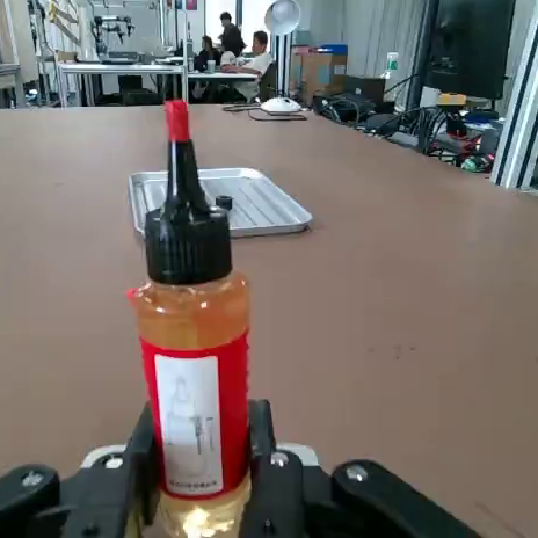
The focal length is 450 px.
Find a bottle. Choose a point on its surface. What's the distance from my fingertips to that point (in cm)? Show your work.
Where the fingertips would meet: pixel (211, 419), depth: about 15.6 cm
Bottle: pixel (191, 306), depth: about 10.8 cm
Forward = object depth - fingertip depth = 10.8 - 15.6 = -4.8 cm
Right of the fingertips: about -0.2 cm
Down from the fingertips: about -4.4 cm
Total distance = sqrt(forward^2 + right^2 + down^2) = sqrt((-4.8)^2 + (-0.2)^2 + (-4.4)^2) = 6.5 cm
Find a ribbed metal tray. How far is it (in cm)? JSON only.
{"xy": [263, 210], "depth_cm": 55.8}
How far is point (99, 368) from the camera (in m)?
0.29
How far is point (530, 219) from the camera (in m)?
0.55
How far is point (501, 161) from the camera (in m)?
0.67
